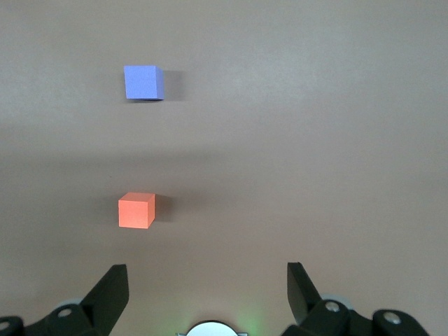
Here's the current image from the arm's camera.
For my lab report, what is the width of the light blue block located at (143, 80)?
7 centimetres.
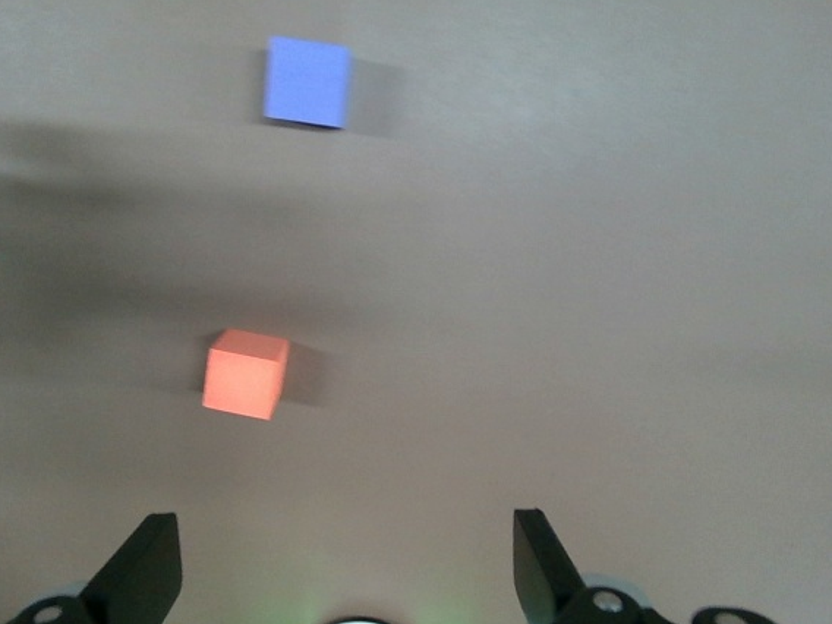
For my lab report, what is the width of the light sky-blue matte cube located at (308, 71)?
6 centimetres.
